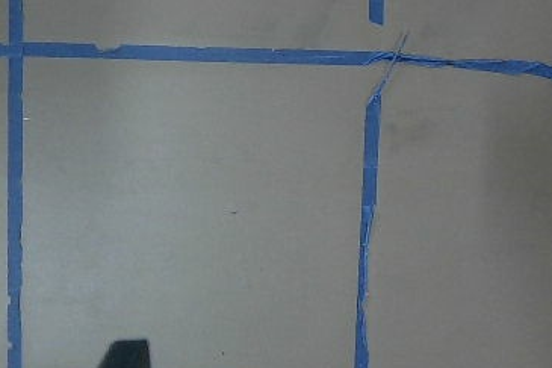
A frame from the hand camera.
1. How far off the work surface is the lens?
about 47.7 centimetres
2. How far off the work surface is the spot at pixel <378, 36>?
about 0.0 centimetres
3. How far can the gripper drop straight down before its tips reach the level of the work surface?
about 32.2 centimetres
